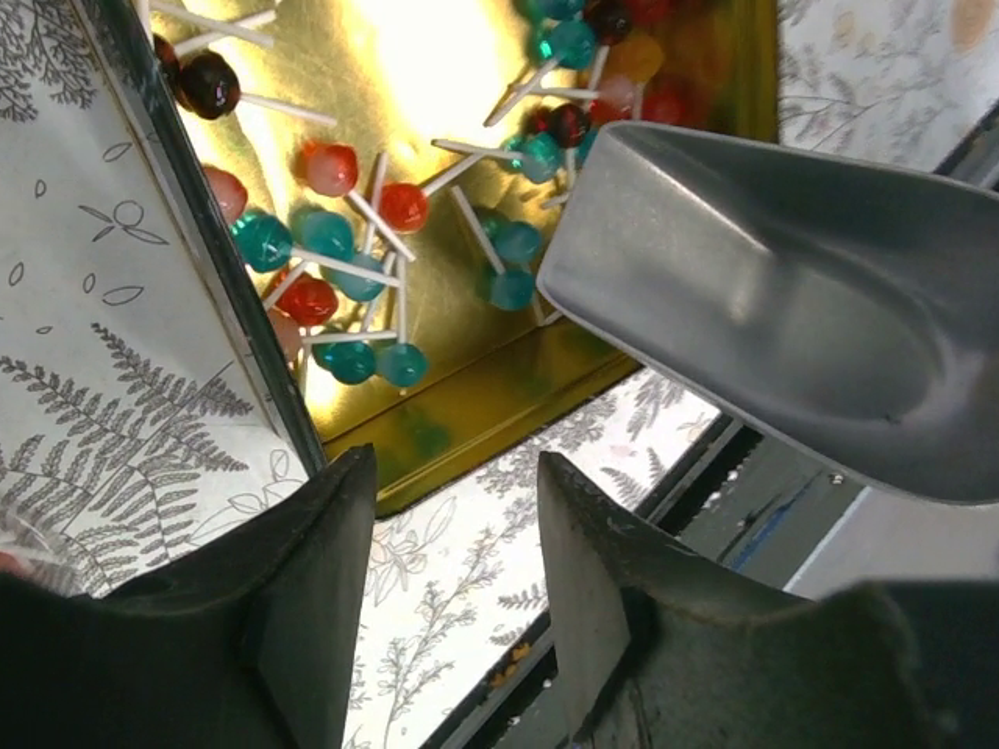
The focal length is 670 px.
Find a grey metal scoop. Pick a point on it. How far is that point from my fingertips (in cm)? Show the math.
Where the fingertips would meet: pixel (453, 466), depth: about 14.9 cm
Grey metal scoop: pixel (862, 300), depth: about 19.7 cm
Ahead = object depth - fingertip depth = 19.7 - 14.9 = 4.8 cm
Right of the fingertips: about 12.0 cm
Down from the fingertips: about -4.3 cm
Distance = sqrt(ahead^2 + right^2 + down^2) = sqrt(4.8^2 + 12.0^2 + (-4.3)^2) = 13.6 cm
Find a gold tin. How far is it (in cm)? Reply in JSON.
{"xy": [403, 66], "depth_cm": 19.0}
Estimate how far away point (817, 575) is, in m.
0.437
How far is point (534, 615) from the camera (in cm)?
30.4
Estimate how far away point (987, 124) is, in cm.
38.1
